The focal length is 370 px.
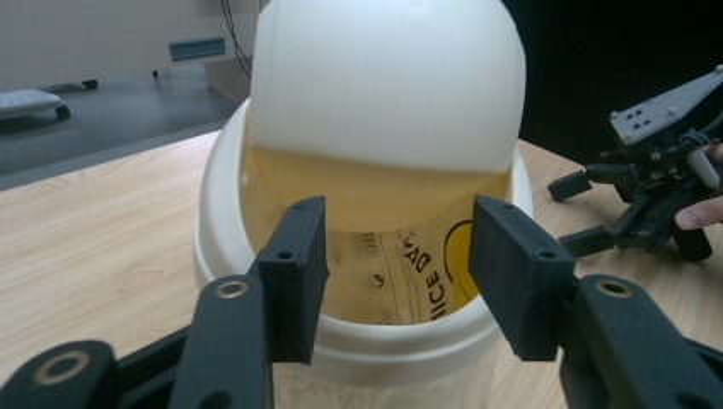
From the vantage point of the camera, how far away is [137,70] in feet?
4.37

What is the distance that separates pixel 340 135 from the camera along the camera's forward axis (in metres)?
0.12

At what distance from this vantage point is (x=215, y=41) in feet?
4.77

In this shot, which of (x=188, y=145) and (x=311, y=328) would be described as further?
(x=188, y=145)

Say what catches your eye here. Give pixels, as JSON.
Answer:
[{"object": "yellowish translucent bag", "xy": [401, 263]}]

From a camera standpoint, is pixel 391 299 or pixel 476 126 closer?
pixel 476 126

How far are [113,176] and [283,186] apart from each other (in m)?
0.35

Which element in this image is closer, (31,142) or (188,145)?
(188,145)

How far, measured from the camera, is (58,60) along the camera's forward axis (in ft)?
3.86

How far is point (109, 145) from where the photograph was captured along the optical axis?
1.51 m

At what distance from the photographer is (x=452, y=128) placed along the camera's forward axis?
11.9 centimetres

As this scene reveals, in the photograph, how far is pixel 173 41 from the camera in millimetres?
1358

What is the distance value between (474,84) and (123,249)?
0.31 m

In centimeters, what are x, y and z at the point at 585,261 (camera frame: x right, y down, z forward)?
(21.2, 5.4, 34.9)

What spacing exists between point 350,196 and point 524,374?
0.681ft

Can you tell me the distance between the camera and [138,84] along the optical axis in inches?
79.03

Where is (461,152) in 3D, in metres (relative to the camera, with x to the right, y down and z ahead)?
(0.033, -0.017, 0.122)

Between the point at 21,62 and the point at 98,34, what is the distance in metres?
0.23
